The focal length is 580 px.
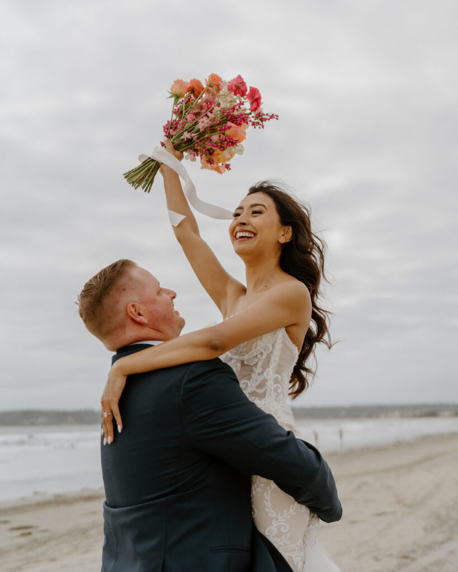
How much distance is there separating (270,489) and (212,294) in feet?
5.07

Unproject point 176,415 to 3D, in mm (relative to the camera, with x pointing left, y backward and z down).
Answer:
(205, -2271, 509)

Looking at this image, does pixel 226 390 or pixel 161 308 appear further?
pixel 161 308

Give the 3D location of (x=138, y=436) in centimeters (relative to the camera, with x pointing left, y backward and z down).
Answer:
(37, -234, 61)

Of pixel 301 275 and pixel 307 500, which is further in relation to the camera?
pixel 301 275

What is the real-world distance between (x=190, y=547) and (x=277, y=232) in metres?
1.85

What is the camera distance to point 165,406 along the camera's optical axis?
2285mm

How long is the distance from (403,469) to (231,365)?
17627mm

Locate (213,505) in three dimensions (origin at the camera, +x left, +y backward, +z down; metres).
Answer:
(0.06, -2.30, 0.88)

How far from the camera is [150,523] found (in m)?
2.27

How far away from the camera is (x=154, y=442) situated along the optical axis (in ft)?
7.53

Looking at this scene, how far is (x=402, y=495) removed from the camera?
14086 millimetres

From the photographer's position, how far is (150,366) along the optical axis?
242 cm

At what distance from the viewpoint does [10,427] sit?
39.3m

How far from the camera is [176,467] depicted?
2283 mm

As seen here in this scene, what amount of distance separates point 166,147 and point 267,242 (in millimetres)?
927

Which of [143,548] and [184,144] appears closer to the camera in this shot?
[143,548]

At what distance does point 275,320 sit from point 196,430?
82 cm

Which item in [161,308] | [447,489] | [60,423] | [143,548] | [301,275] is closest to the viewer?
[143,548]

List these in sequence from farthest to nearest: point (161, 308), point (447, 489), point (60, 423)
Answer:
point (60, 423) > point (447, 489) > point (161, 308)

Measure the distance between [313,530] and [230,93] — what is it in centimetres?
251

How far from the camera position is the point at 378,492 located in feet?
48.1

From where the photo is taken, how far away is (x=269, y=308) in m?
2.86
